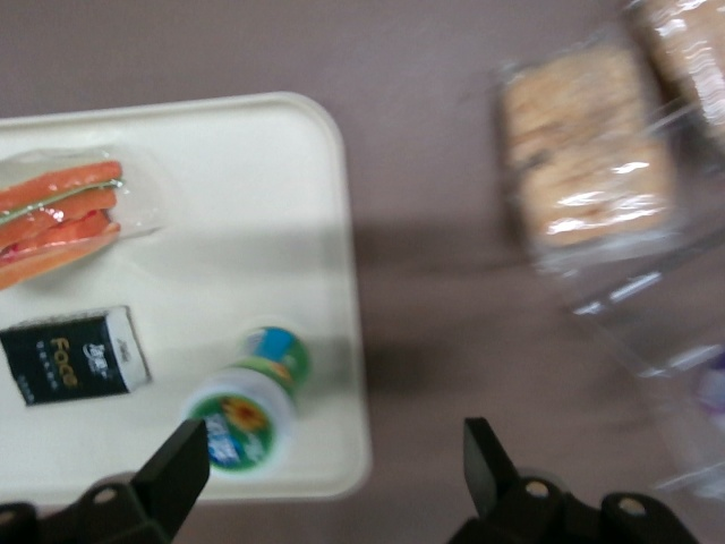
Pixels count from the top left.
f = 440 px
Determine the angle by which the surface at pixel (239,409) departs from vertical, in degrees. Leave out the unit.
85
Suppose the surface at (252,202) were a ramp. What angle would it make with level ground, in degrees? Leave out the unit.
0
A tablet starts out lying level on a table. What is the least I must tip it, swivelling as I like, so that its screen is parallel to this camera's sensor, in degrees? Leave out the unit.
14
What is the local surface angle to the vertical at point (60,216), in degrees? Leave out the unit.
16
